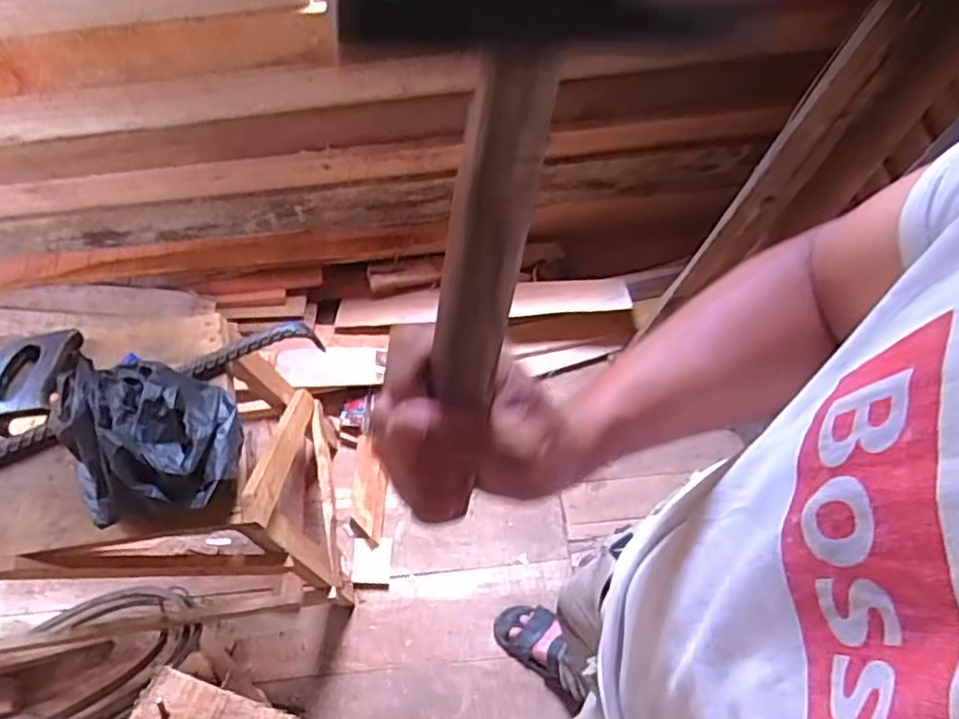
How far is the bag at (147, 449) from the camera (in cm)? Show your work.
Edges: (54, 431), (244, 431)
Physical size ≈ 21.7 cm
Apparent size = 244 - 54 = 190 px
Focal length ≈ 680 px
Depth = focal length · physical size / apparent size = 680 · 21.7 / 190 = 77.7 cm
